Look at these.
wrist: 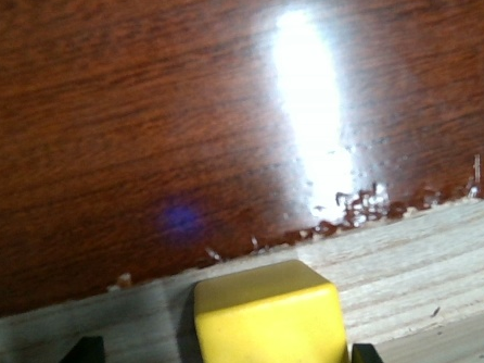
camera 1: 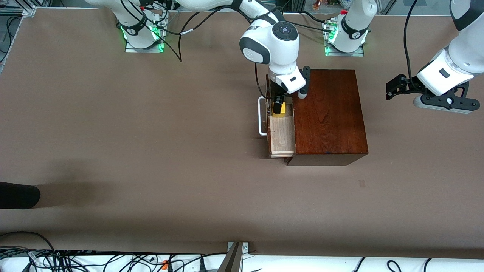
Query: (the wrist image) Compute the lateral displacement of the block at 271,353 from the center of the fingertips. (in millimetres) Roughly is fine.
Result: 15 millimetres right.
